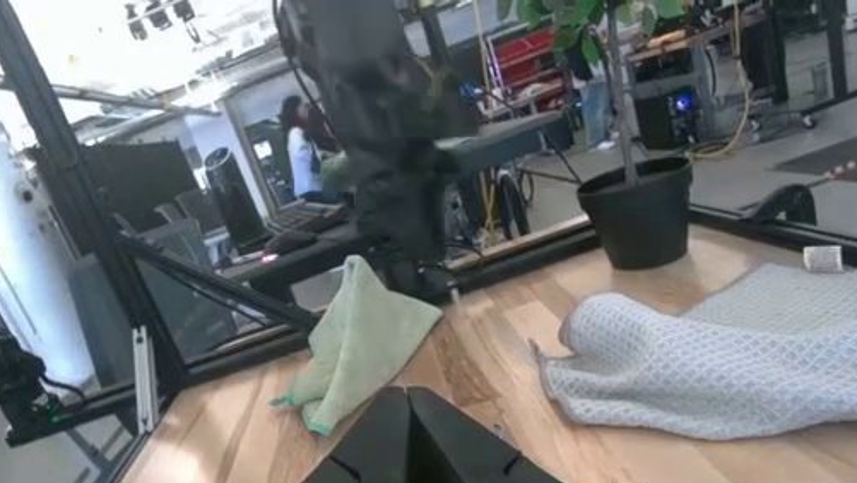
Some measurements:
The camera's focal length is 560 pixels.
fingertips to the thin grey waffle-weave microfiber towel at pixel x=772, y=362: 0.343 m.
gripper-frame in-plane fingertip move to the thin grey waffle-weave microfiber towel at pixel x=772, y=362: Right: 0.250 m, down: 0.094 m.
